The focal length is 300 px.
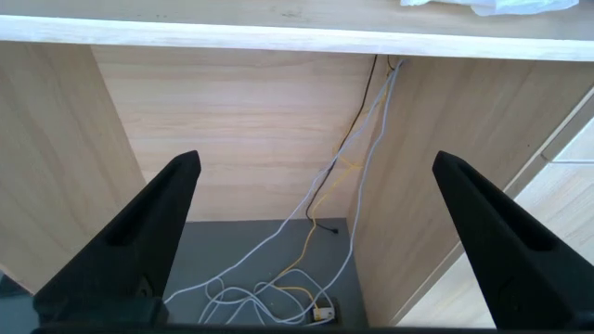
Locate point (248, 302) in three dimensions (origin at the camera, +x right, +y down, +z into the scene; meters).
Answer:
(-0.161, 0.425, 1.034)

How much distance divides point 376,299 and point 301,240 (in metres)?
0.347

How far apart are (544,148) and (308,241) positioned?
87.0 centimetres

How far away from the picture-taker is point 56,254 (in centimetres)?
61.5

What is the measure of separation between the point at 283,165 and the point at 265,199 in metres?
0.188

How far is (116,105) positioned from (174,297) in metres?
0.640

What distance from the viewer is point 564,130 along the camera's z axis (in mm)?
371

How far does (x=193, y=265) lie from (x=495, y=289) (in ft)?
3.698

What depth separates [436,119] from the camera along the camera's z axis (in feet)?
2.043

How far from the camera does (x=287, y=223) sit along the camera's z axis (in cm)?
121.5

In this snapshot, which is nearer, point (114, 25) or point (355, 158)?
point (114, 25)

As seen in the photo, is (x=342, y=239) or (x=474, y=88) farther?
(x=342, y=239)

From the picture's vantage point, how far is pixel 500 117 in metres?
0.461

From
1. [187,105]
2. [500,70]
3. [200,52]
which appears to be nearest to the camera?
[500,70]

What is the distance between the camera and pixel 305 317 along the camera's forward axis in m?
1.021

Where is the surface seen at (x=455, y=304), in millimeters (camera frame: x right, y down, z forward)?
(382, 306, 733)

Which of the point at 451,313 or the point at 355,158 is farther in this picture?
the point at 355,158

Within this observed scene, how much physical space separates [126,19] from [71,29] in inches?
1.79

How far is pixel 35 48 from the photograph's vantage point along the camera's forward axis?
549mm

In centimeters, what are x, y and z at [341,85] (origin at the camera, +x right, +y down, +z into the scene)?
(12.2, -24.5, 82.1)

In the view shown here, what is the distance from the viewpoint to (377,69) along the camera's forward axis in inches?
30.65

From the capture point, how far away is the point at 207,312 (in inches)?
39.83

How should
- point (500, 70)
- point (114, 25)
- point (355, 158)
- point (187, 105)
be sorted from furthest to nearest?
point (355, 158)
point (187, 105)
point (500, 70)
point (114, 25)
